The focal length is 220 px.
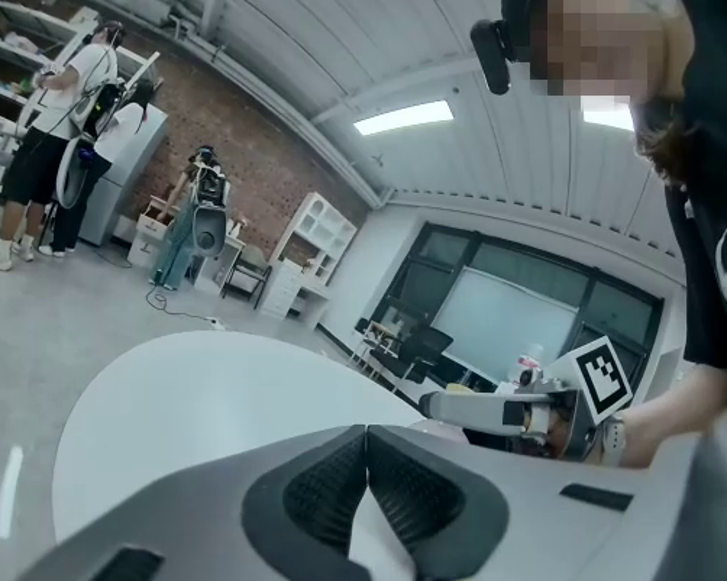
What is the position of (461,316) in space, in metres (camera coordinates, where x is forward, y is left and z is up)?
(2.882, -1.362, -0.342)

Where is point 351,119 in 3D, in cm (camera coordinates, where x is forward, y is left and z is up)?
(269.2, 16.9, 236.9)

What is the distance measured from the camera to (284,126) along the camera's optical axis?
284.4cm

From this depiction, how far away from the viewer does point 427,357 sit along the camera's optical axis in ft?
7.192

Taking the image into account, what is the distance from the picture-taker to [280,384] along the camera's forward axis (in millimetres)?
298

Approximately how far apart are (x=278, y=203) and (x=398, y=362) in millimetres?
2876

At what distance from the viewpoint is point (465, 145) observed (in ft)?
7.198

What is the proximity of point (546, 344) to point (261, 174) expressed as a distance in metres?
4.376

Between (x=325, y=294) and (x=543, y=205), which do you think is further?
(x=325, y=294)

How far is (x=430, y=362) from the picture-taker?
208.5 centimetres

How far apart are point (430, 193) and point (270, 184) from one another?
8.227 ft

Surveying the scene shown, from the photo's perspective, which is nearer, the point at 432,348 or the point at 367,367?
the point at 432,348

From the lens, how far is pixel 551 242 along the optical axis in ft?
7.506

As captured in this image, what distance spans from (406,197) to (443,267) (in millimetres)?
1445

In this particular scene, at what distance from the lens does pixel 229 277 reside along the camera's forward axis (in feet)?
8.537

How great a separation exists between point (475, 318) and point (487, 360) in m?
0.586

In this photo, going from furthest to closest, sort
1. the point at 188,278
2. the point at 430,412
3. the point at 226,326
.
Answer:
the point at 188,278, the point at 226,326, the point at 430,412

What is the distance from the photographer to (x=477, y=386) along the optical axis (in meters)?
2.419

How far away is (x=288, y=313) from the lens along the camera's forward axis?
3.763 metres

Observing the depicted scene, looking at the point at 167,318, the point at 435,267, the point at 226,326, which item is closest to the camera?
the point at 167,318

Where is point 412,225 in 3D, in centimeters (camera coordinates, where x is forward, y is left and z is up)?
(359.1, -80.0, 109.6)

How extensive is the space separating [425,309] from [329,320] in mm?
1660

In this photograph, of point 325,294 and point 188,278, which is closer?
point 188,278
